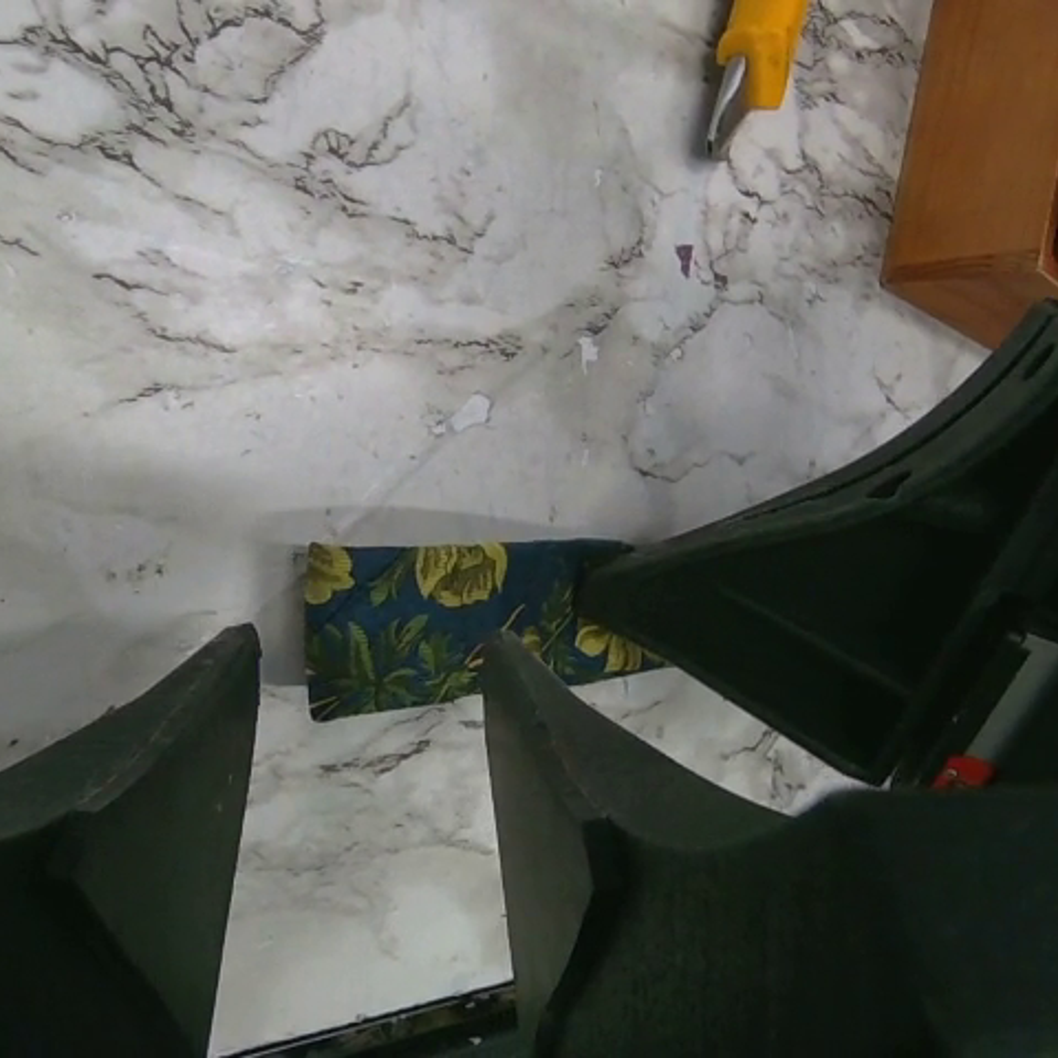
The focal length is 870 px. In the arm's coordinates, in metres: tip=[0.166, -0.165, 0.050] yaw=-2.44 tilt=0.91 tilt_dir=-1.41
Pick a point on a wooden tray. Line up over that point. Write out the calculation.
Wooden tray: at (970, 263)
Where the gripper would land: (264, 607)
Error right in the image ~ 0.233 m
Error up in the image ~ 0.091 m
Image right, in the arm's axes = (cos(yaw), sin(yaw)) = (cos(-2.44), sin(-2.44)) = (-0.764, -0.645)
Image up, in the arm's axes = (-sin(yaw), cos(yaw)) = (0.645, -0.764)
Move = error right * image right + error up * image up = 0.233 * (-0.764, -0.645) + 0.091 * (0.645, -0.764) = (-0.119, -0.220) m
Goal = tip + move = (0.166, -0.165) + (-0.119, -0.220) = (0.047, -0.385) m
Distance to move = sqrt((-0.119)**2 + (-0.220)**2) = 0.250 m
Lined up already (within 0.02 m)? 0.250 >= 0.02, so no
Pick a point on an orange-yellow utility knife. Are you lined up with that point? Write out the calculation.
Orange-yellow utility knife: at (757, 49)
Where the gripper would land: (264, 607)
Error right in the image ~ 0.132 m
Error up in the image ~ 0.136 m
Image right, in the arm's axes = (cos(yaw), sin(yaw)) = (cos(-2.44), sin(-2.44)) = (-0.764, -0.645)
Image up, in the arm's axes = (-sin(yaw), cos(yaw)) = (0.645, -0.764)
Move = error right * image right + error up * image up = 0.132 * (-0.764, -0.645) + 0.136 * (0.645, -0.764) = (-0.013, -0.189) m
Goal = tip + move = (0.166, -0.165) + (-0.013, -0.189) = (0.153, -0.354) m
Distance to move = sqrt((-0.013)**2 + (-0.189)**2) = 0.189 m
Lined up (within 0.02 m)? 0.189 >= 0.02, so no
